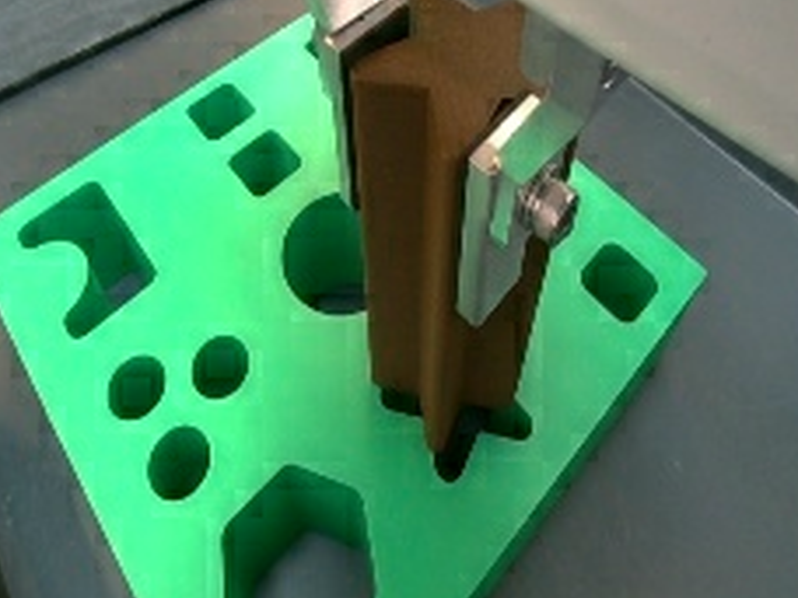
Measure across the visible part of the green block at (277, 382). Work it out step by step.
Real size: about 24.1 cm
Edge pixels: (26, 198), (511, 554)
Size in pixels = sqrt((511 - 26)^2 + (554 - 198)^2) = 602 px
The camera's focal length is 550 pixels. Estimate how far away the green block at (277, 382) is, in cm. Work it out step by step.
Depth = focal length * real size / size in pixels = 550 * 24.1 / 602 = 22.0 cm
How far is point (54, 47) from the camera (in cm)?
36.1
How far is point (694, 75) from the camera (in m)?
0.069
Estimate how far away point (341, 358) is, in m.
0.213
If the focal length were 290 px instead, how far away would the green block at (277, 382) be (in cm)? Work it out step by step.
Depth = focal length * real size / size in pixels = 290 * 24.1 / 602 = 11.6 cm
